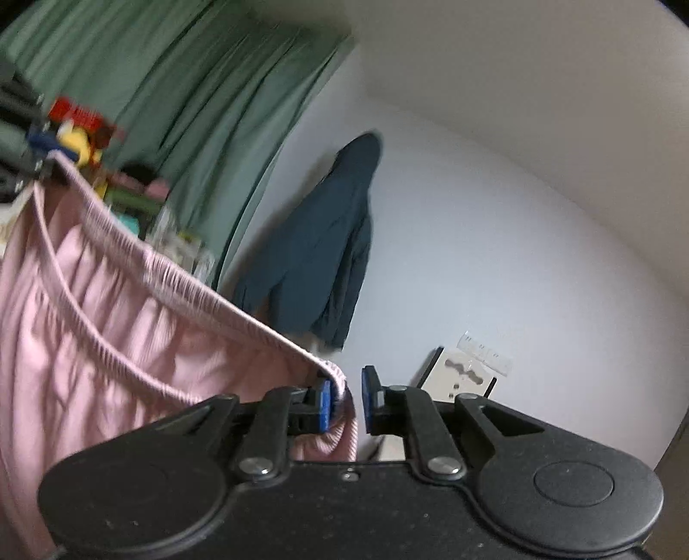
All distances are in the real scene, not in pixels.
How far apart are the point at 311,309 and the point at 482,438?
1309 mm

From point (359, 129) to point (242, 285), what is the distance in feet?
3.351

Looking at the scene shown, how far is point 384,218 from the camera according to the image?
1.561 m

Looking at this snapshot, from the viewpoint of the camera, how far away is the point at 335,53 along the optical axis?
3.727 ft

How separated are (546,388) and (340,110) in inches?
73.51

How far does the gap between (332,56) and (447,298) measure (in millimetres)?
1282

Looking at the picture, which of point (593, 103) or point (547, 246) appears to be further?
point (547, 246)

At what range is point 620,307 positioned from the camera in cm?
135.2

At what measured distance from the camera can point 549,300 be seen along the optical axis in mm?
1443

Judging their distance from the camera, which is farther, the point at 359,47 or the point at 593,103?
the point at 359,47

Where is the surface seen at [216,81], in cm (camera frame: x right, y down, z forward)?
(-63.6, -102.0, 117.1)

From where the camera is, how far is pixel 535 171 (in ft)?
4.599

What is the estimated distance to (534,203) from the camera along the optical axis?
142.0 cm

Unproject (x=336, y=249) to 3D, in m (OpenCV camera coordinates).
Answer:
(-0.062, -0.201, 1.342)

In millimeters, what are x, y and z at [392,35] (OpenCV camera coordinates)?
(188, -1201, 1101)

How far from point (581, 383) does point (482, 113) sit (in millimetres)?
1560

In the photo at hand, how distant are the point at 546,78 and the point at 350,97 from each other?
3.360 feet

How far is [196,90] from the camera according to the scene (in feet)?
3.898

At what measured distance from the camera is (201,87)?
1.161 m

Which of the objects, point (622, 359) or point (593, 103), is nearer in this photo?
point (593, 103)

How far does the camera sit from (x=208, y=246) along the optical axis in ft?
4.075
